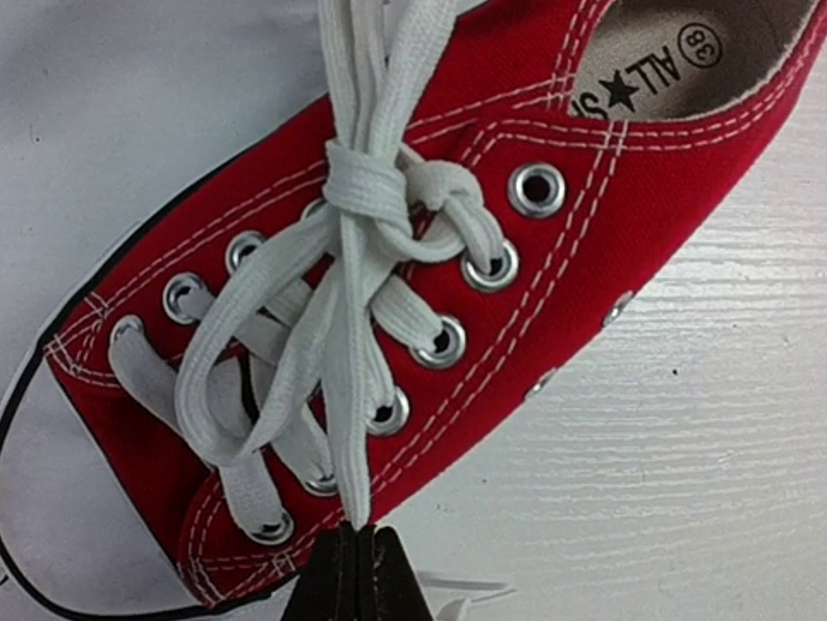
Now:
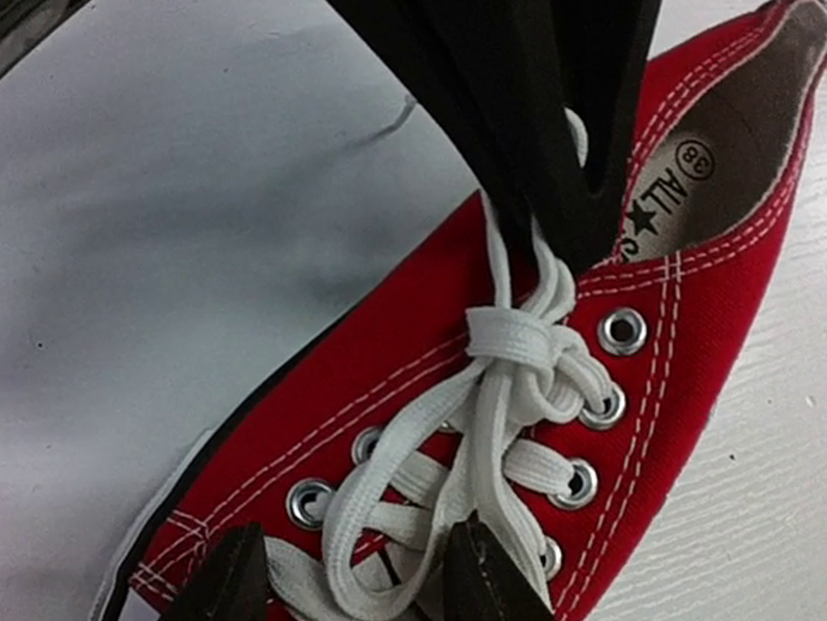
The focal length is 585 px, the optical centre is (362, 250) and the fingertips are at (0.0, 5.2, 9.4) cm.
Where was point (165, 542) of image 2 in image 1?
[76, 318]
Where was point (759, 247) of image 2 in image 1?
[721, 148]
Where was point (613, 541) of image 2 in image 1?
[465, 413]
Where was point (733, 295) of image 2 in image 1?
[677, 191]
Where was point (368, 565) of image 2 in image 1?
[225, 366]
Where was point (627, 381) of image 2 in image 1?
[526, 247]
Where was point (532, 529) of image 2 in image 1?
[382, 377]
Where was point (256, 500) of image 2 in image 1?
[145, 287]
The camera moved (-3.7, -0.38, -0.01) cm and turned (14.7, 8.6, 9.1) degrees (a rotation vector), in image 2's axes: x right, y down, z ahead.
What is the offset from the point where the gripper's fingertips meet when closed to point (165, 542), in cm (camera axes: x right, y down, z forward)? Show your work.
In image 1: (76, 318)
Lens distortion: large, but it mostly cancels out here
Without the rotation = (76, 318) rotated by (-14.7, -8.6, -9.1) degrees = (-42, 555)
Shift in x = -42 - 165 = -207 px
Pixels from centre = -42 - 362 = -404 px
Depth = (focal length * move right - pixels from centre * move ahead) / shift = (585 * (-3.7) - (-404) * (-0.01)) / (-207) = (-2164.5 - 4.04) / (-207) = -2168.54 / (-207) = 10.5 cm
Right of the camera ~ -4.0 cm
Down from the camera ~ 6.0 cm
Offset = (right, down, depth) - fingertips = (-4.0, 6.0, 10.5) - (0.0, 5.2, 9.4) = (-4.0, 0.8, 1.1) cm
Is that point where the fingertips would close? maybe
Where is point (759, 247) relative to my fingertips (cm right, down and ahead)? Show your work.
In image 1: (721, 148)
Lens distortion: too large to triangulate
Depth by eye ~ 10.0 cm
Right of the camera ~ 8.0 cm
Down from the camera ~ 0.0 cm
Offset = (right, down, depth) - fingertips = (8.0, 0.0, 10.0) - (0.0, 5.2, 9.4) = (8.0, -5.2, 0.6) cm
Is that point where the fingertips would close? no
